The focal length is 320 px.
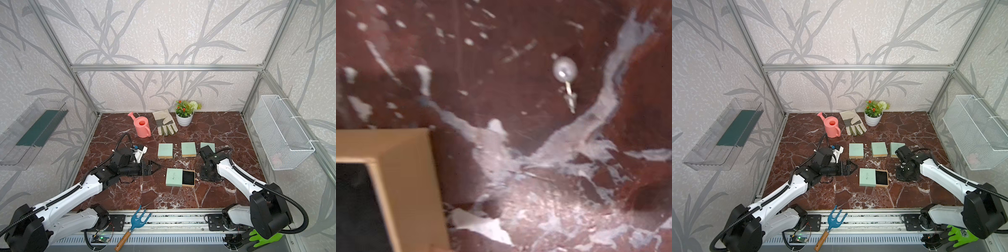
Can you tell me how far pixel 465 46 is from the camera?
0.13 metres

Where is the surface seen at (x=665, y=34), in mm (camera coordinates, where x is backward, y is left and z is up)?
(-101, -54, 29)

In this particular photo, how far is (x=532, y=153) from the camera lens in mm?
128

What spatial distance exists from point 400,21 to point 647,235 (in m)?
0.12

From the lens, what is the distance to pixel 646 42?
104mm

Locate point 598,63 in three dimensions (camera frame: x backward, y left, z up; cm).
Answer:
(-11.1, -3.3, 2.1)

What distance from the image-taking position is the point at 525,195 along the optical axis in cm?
13.3

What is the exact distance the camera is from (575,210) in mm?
128

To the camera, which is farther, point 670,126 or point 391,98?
point 391,98

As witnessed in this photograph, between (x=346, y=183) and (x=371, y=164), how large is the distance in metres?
0.03

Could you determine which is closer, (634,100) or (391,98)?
(634,100)

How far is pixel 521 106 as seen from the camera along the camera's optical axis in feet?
0.41

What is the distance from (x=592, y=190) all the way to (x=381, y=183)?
7.0cm

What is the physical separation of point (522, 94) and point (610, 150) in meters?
0.04

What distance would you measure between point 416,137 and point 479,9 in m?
0.05

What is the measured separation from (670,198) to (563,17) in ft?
0.25

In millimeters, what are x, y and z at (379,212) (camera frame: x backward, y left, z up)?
(-135, 43, -30)

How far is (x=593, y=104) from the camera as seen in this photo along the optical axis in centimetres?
11.5

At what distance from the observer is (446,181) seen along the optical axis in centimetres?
14.3

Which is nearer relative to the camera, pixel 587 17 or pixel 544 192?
pixel 587 17

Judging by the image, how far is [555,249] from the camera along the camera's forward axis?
135 mm
